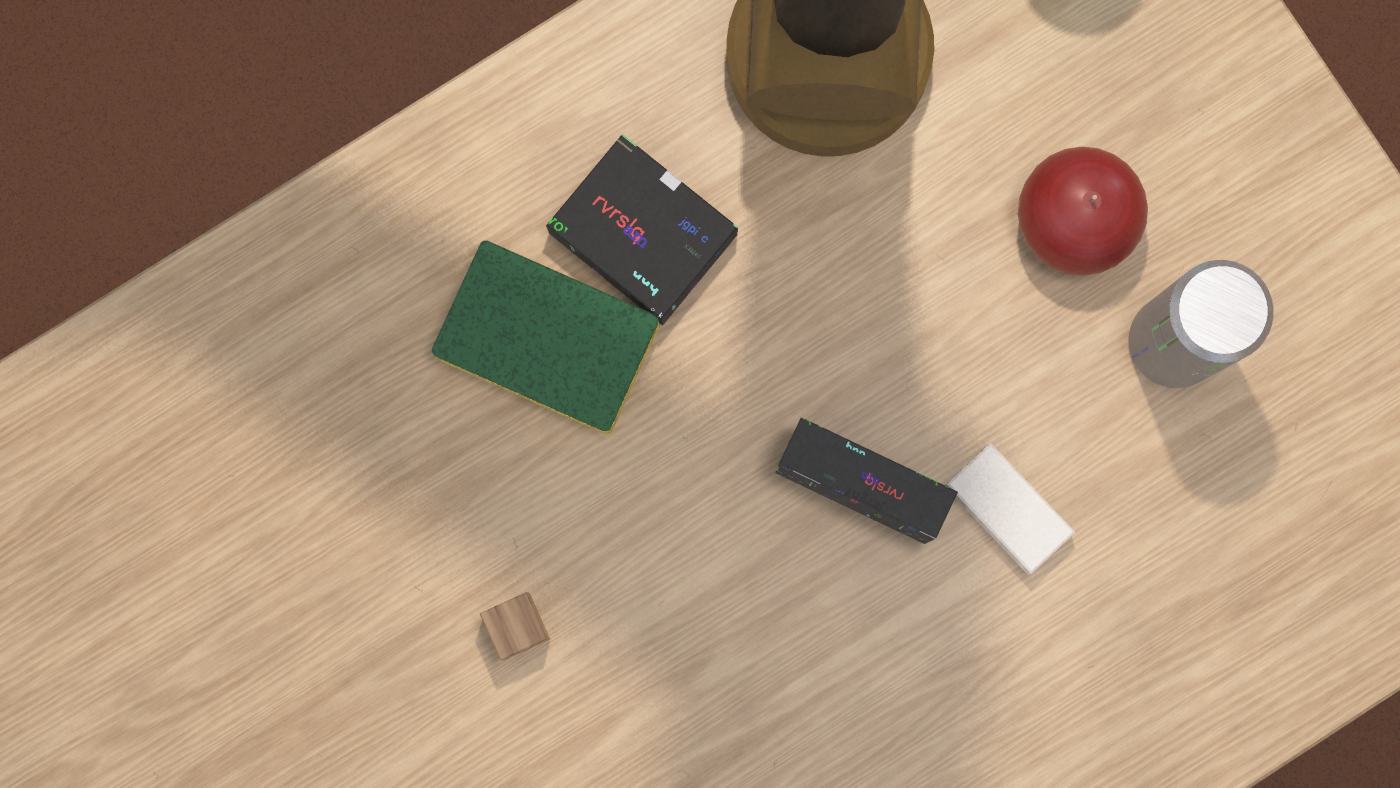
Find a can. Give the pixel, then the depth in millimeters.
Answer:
(1201, 324), 1268 millimeters

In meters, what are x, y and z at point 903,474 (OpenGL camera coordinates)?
(0.108, -0.043, -1.321)

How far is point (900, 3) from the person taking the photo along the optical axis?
122.4cm

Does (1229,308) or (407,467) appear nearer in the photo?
(1229,308)

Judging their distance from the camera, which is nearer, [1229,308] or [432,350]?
[1229,308]

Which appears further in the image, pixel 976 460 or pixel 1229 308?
pixel 976 460

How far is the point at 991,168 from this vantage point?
1.41m

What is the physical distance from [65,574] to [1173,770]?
62.6 centimetres

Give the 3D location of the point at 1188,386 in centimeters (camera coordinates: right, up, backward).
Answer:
(27.3, 0.4, -139.2)

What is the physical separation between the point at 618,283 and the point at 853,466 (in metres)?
0.17

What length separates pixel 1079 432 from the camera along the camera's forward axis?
1.40 meters

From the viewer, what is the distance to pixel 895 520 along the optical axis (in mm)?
1328

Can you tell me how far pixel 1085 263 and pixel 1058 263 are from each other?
15mm

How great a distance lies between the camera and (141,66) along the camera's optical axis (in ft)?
7.71

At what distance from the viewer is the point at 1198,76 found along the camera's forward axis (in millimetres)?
1418

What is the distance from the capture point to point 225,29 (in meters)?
2.35

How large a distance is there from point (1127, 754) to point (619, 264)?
391 millimetres

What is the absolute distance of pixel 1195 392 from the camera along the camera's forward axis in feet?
4.59

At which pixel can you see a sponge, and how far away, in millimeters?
(546, 337), 1376 millimeters
